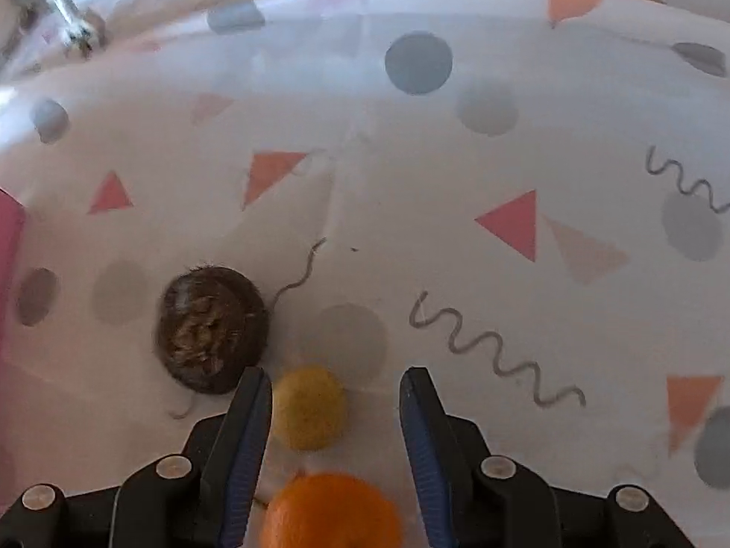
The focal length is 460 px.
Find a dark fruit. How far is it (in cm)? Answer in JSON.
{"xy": [214, 321], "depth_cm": 14.7}
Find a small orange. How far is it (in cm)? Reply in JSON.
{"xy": [329, 533], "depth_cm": 10.5}
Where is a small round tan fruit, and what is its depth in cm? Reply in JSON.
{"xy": [309, 398], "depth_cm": 13.4}
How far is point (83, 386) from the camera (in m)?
0.170
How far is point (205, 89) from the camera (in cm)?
21.7
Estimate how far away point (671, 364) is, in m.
0.125
